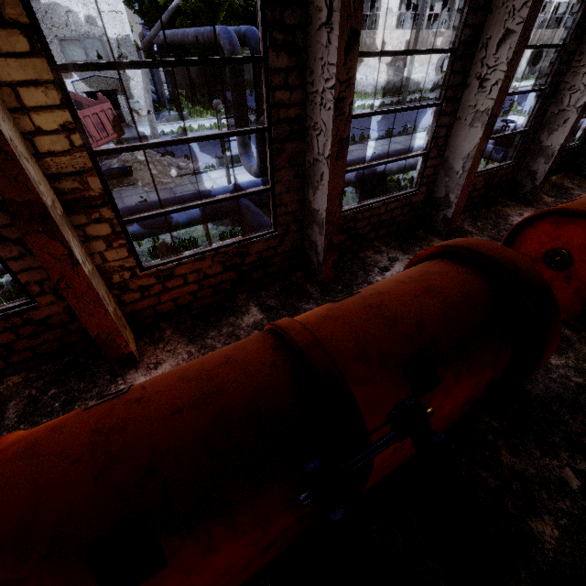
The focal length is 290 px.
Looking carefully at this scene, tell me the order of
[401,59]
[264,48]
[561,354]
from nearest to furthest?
[264,48] < [561,354] < [401,59]

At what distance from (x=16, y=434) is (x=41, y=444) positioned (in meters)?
0.73

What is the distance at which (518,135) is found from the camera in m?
9.52

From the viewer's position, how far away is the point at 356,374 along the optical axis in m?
3.00

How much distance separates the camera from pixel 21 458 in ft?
7.77

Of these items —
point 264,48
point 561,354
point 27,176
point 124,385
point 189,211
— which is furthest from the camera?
point 189,211

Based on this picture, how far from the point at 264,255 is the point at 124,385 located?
12.3 feet

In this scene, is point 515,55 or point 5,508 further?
point 515,55

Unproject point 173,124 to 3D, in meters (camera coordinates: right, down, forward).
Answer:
(-9.34, -13.20, 22.89)

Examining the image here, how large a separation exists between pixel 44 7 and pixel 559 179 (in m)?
29.4

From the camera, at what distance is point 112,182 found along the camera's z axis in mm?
13375

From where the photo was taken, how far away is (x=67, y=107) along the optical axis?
375 centimetres

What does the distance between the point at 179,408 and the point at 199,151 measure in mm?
18065

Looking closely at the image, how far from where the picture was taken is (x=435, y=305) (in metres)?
3.63

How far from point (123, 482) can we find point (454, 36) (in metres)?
9.25

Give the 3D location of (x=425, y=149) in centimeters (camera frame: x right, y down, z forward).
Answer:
(342, -370, 757)

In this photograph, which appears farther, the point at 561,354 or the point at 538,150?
the point at 538,150

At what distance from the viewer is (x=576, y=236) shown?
5.66 meters

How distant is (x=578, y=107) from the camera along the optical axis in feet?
28.1

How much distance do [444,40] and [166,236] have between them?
39003mm

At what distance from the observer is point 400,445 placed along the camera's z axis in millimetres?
3320

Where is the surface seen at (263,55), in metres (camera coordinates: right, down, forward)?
(-0.46, -3.65, 4.50)

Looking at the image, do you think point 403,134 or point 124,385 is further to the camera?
point 403,134
